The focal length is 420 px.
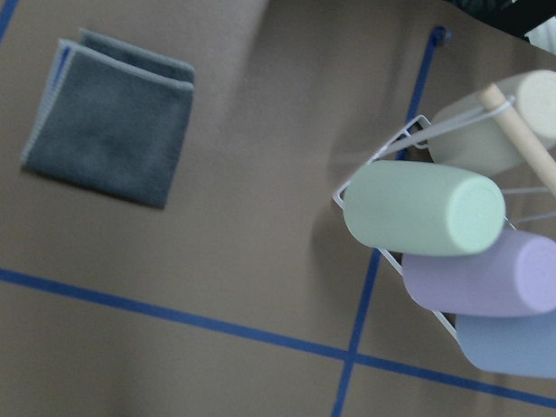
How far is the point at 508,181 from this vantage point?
46.9 cm

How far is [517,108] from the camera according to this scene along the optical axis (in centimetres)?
29.5

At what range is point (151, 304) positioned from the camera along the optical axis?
0.375 metres

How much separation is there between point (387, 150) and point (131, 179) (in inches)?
9.58

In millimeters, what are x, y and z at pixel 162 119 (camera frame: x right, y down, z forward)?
(-104, -80, 374)

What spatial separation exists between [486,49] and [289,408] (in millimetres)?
441

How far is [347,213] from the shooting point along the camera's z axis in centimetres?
35.1

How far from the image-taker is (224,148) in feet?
1.308

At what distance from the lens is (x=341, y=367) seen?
0.411 m

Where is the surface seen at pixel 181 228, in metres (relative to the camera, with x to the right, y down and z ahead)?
(-0.089, 0.018, 0.385)

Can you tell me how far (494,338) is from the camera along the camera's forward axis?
13.46 inches

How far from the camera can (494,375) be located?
450 mm

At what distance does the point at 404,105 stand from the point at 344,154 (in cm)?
8.8

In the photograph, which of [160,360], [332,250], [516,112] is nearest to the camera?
[516,112]

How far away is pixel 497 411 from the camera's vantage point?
0.448 m

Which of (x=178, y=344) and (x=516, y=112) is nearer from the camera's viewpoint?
(x=516, y=112)

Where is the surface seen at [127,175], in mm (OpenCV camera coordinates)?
(-132, -29, 368)

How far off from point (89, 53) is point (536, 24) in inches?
19.12

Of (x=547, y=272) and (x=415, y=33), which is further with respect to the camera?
(x=415, y=33)

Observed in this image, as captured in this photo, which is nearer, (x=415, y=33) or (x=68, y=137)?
(x=68, y=137)

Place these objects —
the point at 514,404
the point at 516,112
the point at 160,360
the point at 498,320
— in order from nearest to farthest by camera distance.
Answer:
the point at 516,112, the point at 498,320, the point at 160,360, the point at 514,404

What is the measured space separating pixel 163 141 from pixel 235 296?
0.514 feet

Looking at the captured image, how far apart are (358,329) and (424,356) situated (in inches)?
3.10
